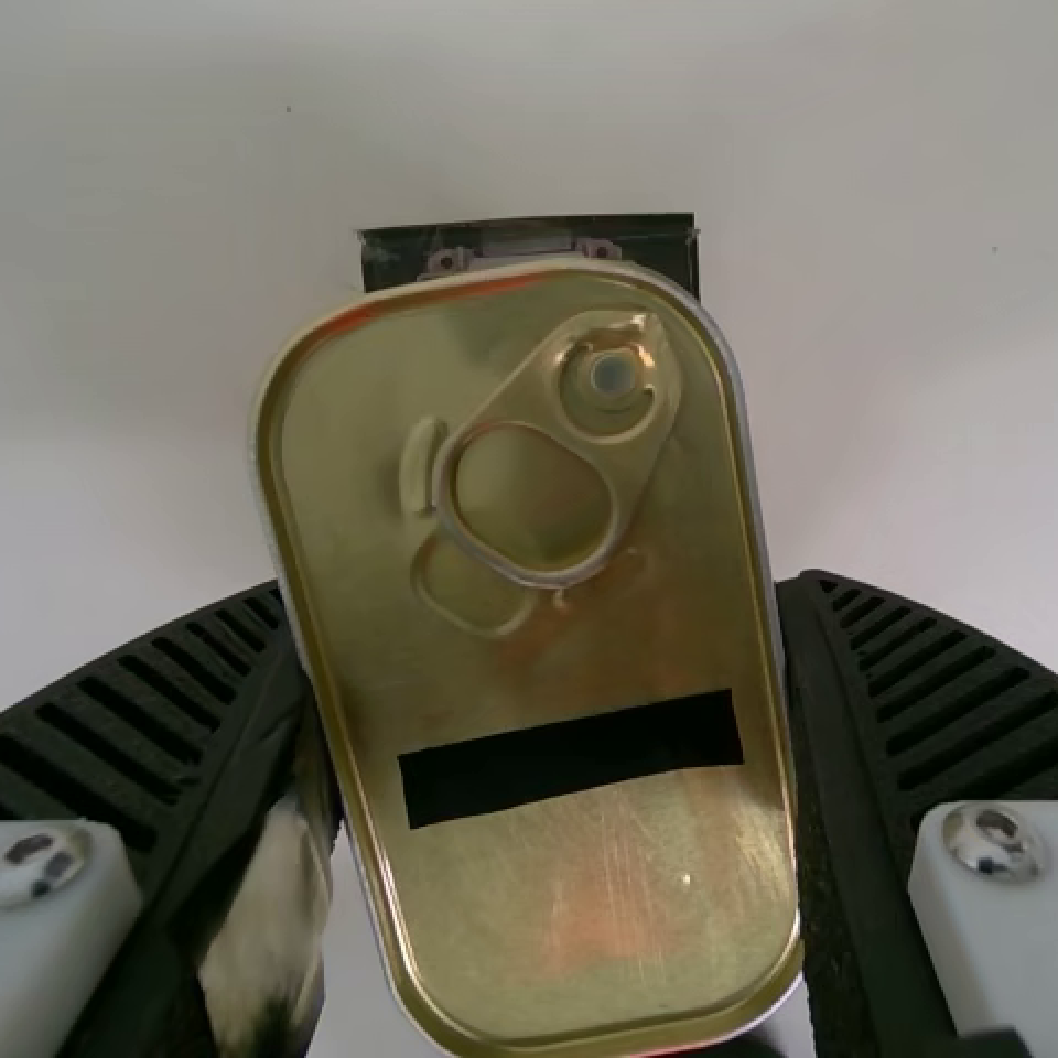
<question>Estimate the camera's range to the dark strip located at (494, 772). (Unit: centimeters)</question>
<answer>10.3 cm</answer>
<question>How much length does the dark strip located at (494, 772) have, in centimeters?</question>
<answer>4.0 cm</answer>
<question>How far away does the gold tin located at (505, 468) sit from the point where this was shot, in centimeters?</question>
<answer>9.8 cm</answer>
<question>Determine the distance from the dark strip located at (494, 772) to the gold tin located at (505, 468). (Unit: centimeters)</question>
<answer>3.7 cm</answer>
